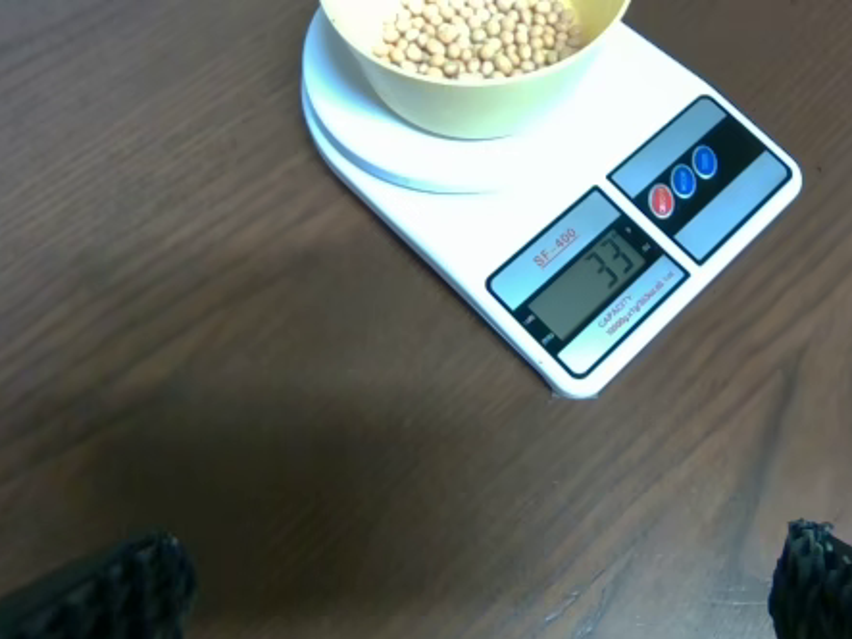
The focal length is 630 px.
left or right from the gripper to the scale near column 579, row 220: Right
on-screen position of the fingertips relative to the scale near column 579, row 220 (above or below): Below
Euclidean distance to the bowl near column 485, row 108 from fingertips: 17.9cm
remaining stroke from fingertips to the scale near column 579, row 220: 18.7cm
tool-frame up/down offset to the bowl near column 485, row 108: 5.0cm up
